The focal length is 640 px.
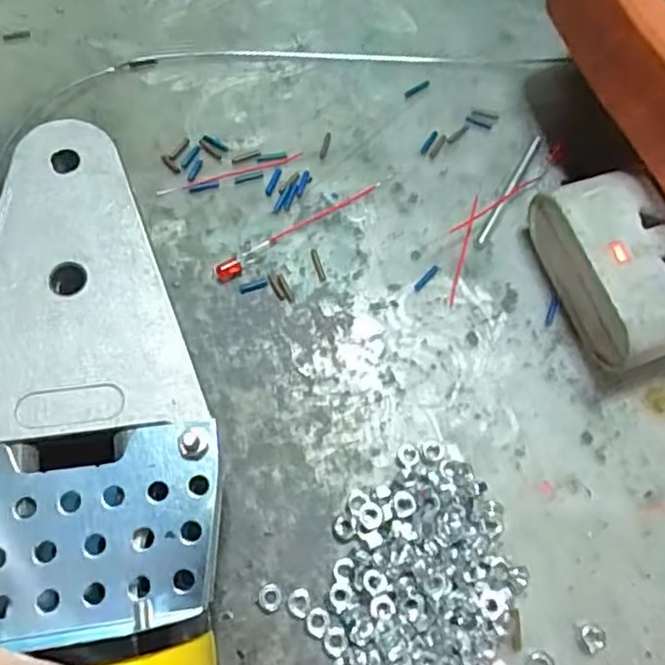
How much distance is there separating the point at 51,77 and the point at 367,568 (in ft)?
0.691

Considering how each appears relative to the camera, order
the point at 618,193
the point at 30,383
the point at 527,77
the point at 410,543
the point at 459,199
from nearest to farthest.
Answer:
the point at 30,383 < the point at 410,543 < the point at 618,193 < the point at 459,199 < the point at 527,77

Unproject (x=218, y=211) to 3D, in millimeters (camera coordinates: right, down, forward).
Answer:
(-40, -42, 222)

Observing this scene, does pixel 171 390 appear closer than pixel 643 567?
Yes

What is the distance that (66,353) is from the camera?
162 mm

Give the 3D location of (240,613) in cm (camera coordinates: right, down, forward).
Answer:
(-2.6, 7.8, 17.7)

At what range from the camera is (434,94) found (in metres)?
0.243

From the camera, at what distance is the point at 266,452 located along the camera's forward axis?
0.194 metres

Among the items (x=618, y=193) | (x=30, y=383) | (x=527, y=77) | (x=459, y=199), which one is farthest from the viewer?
(x=527, y=77)

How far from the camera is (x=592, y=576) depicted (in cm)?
18.7

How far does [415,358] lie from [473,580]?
0.069 metres

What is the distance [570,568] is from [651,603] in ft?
0.081

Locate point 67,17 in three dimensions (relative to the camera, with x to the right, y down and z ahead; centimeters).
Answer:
(-10.2, -12.1, 24.4)

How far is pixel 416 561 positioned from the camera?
0.179 metres

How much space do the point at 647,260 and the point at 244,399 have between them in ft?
0.429

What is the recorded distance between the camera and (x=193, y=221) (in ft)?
0.722

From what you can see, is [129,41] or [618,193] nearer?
[618,193]

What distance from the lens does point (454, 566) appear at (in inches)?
7.07

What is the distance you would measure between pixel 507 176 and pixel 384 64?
0.066 metres

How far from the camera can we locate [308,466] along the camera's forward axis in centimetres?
19.3

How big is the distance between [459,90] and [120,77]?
128mm

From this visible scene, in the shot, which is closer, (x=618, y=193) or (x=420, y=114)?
(x=618, y=193)

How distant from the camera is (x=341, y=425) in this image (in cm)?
19.8
